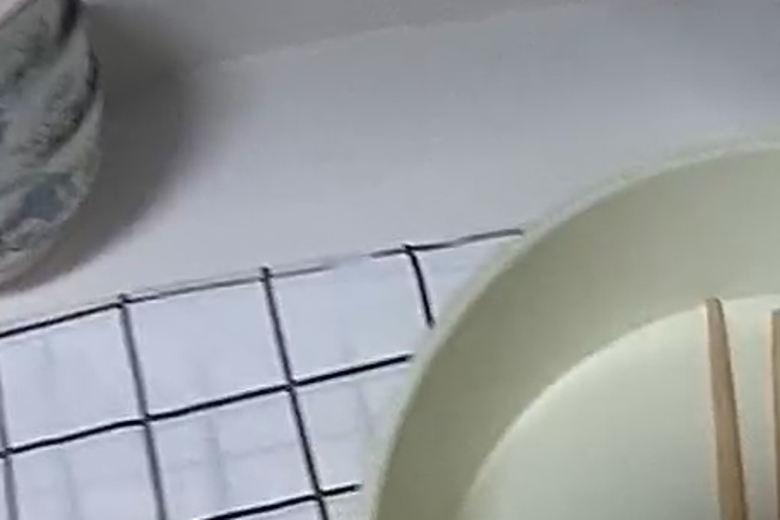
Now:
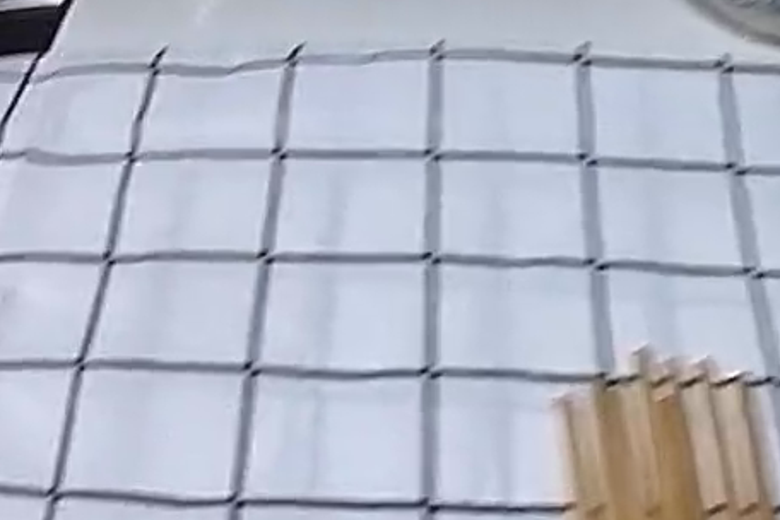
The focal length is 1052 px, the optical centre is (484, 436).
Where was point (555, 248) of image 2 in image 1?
out of view
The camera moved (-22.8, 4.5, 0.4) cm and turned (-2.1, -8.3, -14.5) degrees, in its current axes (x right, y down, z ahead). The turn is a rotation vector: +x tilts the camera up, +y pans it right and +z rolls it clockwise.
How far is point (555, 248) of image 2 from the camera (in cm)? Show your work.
Match in image 1: out of view, so can't triangulate
Depth ~ 30.4 cm
